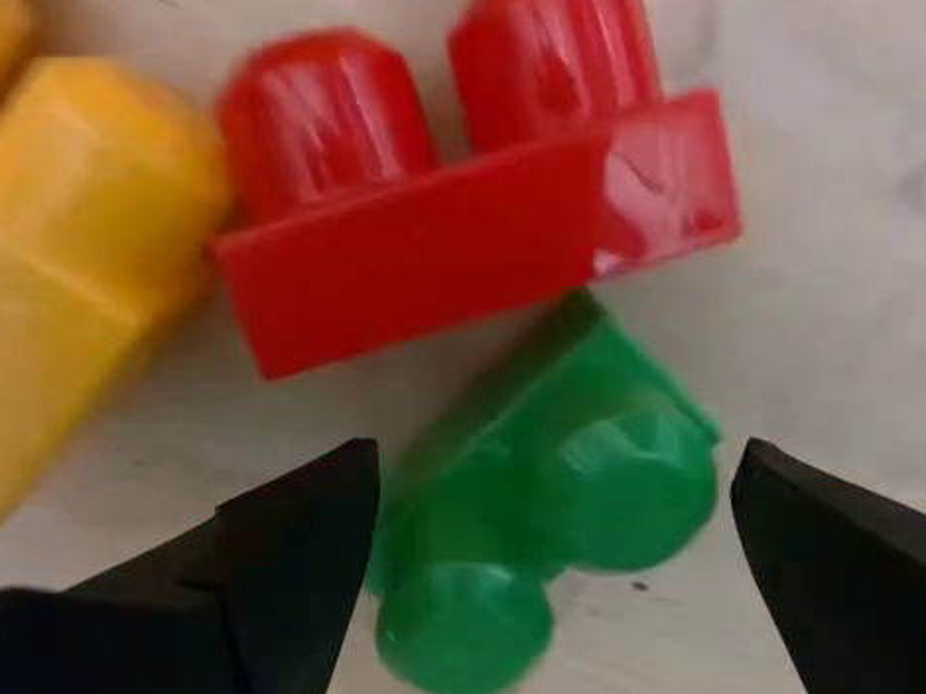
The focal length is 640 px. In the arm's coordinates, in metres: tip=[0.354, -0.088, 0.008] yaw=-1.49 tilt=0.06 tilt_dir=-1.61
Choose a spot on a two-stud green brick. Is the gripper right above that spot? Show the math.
Two-stud green brick: at (538, 485)
Spot straight below the gripper: (560, 460)
Error right in the image ≈ -0.007 m
Error up in the image ≈ 0.006 m (measured in the arm's xy plane; from this camera angle, the point appears below the landing spot)
Image right, in the arm's axes = (cos(yaw), sin(yaw)) = (cos(-1.49), sin(-1.49)) = (0.081, -0.997)
Image up, in the arm's axes = (-sin(yaw), cos(yaw)) = (0.997, 0.081)
Move = error right · image right + error up · image up = -0.007 · (0.081, -0.997) + 0.006 · (0.997, 0.081) = (0.005, 0.007) m
New position = tip + move = (0.354, -0.088) + (0.005, 0.007) = (0.359, -0.081) m
Length of the move = √(0.005² + 0.007²) = 0.009 m
Lined up (within 0.02 m)? 0.009 < 0.02, so yes
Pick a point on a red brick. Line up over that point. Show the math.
Red brick: at (481, 202)
Spot straight below the gripper: (560, 460)
Error right in the image ≈ -0.013 m
Error up in the image ≈ 0.044 m
Image right, in the arm's axes = (cos(yaw), sin(yaw)) = (cos(-1.49), sin(-1.49)) = (0.081, -0.997)
Image up, in the arm's axes = (-sin(yaw), cos(yaw)) = (0.997, 0.081)
Move = error right · image right + error up · image up = -0.013 · (0.081, -0.997) + 0.044 · (0.997, 0.081) = (0.043, 0.017) m
New position = tip + move = (0.354, -0.088) + (0.043, 0.017) = (0.397, -0.071) m
Length of the move = √(0.043² + 0.017²) = 0.046 m
Lined up already (within 0.02 m)? 0.046 ≥ 0.02, so no
